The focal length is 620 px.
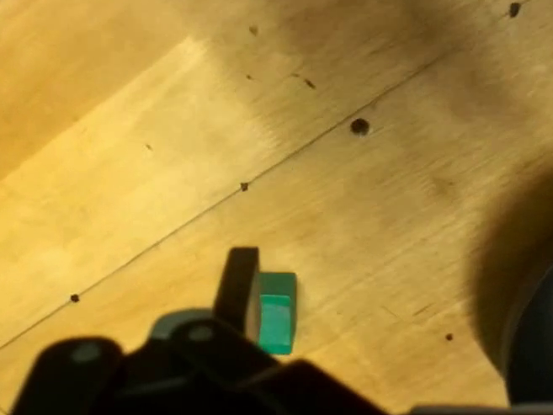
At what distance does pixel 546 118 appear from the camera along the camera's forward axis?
306mm

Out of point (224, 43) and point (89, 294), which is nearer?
point (224, 43)

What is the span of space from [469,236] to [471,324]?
5.4 centimetres

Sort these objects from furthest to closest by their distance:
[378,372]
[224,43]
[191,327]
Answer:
1. [378,372]
2. [224,43]
3. [191,327]

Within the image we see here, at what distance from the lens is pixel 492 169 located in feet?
1.04

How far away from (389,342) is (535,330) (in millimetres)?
82

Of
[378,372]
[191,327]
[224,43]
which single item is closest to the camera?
[191,327]

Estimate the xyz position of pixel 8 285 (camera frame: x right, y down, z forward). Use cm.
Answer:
(-15.9, 4.7, 38.0)

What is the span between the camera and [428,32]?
303mm

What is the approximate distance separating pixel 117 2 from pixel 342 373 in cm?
23.9

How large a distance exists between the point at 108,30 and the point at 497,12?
193mm

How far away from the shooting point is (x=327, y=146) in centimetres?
32.7

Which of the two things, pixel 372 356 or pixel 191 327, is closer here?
pixel 191 327

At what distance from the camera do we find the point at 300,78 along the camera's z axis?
12.55 inches

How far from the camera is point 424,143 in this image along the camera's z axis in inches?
12.57

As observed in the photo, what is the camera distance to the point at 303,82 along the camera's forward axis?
319mm

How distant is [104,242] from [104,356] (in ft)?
0.87

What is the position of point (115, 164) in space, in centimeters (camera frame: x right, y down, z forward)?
(-8.7, -2.3, 34.7)

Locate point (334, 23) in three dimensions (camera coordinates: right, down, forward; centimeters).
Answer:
(2.9, -9.0, 30.8)

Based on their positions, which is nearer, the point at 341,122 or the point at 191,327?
the point at 191,327

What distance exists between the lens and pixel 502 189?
12.62 inches

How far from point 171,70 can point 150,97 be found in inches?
0.73

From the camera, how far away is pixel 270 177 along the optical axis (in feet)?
1.10
